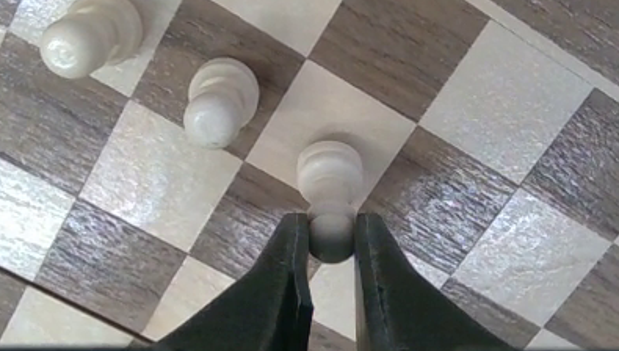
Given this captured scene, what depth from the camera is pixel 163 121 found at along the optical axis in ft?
0.54

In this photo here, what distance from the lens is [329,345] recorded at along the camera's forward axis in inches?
7.32

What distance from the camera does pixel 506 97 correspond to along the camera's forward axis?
159 millimetres

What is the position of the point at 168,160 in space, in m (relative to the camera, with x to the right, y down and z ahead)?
(-0.034, -0.004, 0.167)

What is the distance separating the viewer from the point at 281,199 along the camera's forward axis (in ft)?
0.56

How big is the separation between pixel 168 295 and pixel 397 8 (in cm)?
9.4

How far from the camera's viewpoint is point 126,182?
16.9 centimetres

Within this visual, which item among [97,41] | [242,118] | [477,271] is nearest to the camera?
[97,41]

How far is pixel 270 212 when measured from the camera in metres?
0.17

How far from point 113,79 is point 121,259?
0.155 feet

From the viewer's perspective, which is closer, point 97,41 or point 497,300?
point 97,41

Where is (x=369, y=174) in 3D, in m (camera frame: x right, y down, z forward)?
(0.015, 0.000, 0.167)

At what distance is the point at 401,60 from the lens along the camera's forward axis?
0.16 m

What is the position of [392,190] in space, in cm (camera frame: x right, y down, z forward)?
(2.1, 0.4, 16.8)

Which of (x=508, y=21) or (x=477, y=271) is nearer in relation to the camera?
(x=508, y=21)

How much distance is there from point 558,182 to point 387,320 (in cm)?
9.6

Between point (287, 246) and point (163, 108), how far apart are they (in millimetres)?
59

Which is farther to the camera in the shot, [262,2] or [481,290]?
[481,290]

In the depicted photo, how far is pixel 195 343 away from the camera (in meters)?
0.08

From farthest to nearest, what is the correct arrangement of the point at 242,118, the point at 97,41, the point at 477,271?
1. the point at 477,271
2. the point at 242,118
3. the point at 97,41

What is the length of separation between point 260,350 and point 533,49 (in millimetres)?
108

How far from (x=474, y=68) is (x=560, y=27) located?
2.1 centimetres

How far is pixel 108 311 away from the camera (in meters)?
0.18
